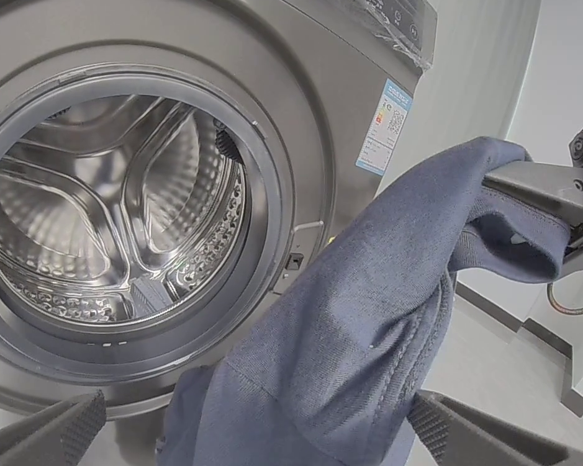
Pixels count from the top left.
How far back from the lens is point column 369, row 51? Round it.
Approx. 32 cm.
How far back from the lens is point column 121, row 433? Round it.
Approx. 35 cm.
How far back from the lens is point column 33, row 116? Round it.
Approx. 17 cm.
How far back from the lens is point column 240, row 110? Round it.
Approx. 27 cm.
How far back from the lens is point column 408, row 218? Round it.
Approx. 13 cm.
